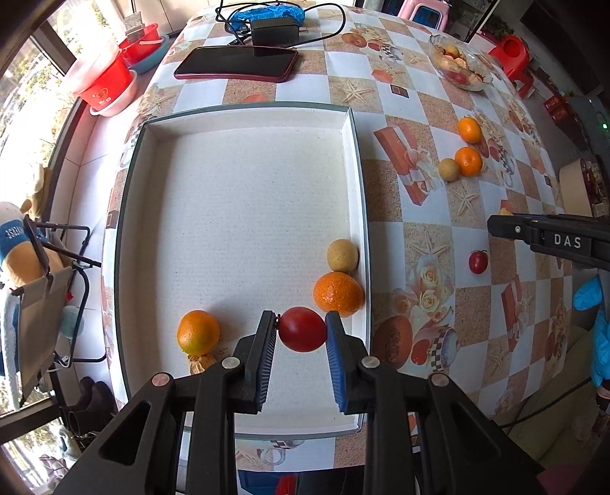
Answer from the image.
[INFO] the white tray at (244, 111) depth: 185 mm
[INFO] closer one (the small husked fruit at (200, 363), the phone at (236, 68)): The small husked fruit
[INFO] closer: the tan round fruit at (343, 255) or the red tomato at (302, 330): The red tomato
[INFO] the surface at (464, 379) depth estimate: 194 mm
[INFO] Euclidean the small husked fruit at (200, 363)–the white tray at (244, 111): 225 mm
